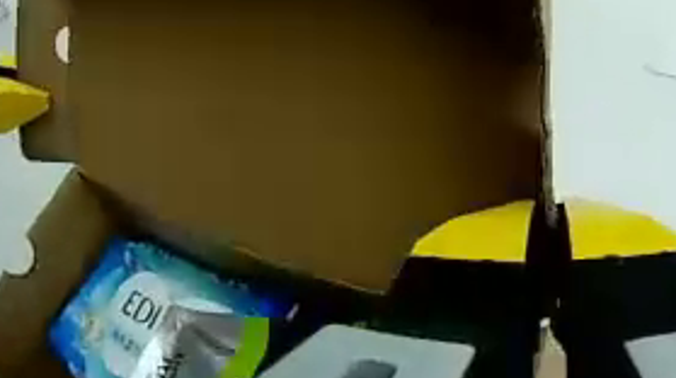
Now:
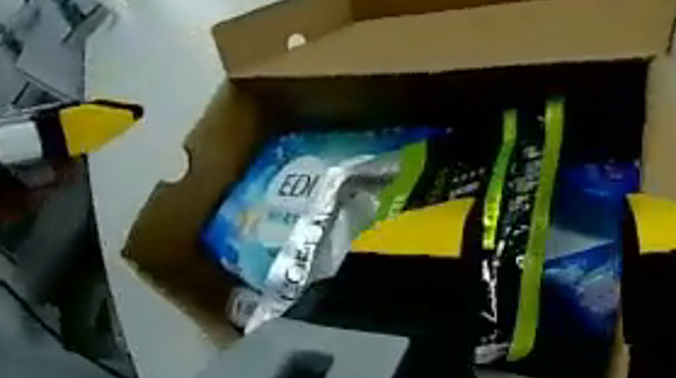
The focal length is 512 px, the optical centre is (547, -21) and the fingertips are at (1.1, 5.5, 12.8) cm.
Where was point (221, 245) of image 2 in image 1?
[68, 348]
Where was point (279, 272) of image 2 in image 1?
out of view
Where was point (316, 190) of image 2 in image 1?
[158, 323]
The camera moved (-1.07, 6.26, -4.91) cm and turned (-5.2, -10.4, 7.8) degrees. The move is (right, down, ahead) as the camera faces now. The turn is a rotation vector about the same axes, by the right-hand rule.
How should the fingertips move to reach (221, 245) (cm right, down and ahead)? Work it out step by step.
In image 1: (68, 348)
Lens distortion: too large to triangulate
Estimated depth ≈ 23.6 cm
Right of the camera ≈ -20.1 cm
Down from the camera ≈ 16.5 cm
Offset = (right, down, depth) - fingertips = (-20.1, 16.5, 23.6) - (1.1, 5.5, 12.8) = (-21.2, 11.0, 10.8) cm
Would closing now pinch that exact spot? no
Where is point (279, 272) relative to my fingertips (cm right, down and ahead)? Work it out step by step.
In image 1: out of view, so can't triangulate
Estimated depth ≈ 19.4 cm
Right of the camera ≈ -13.0 cm
Down from the camera ≈ 14.3 cm
Offset = (right, down, depth) - fingertips = (-13.0, 14.3, 19.4) - (1.1, 5.5, 12.8) = (-14.1, 8.8, 6.6) cm
Would closing now pinch that exact spot? no
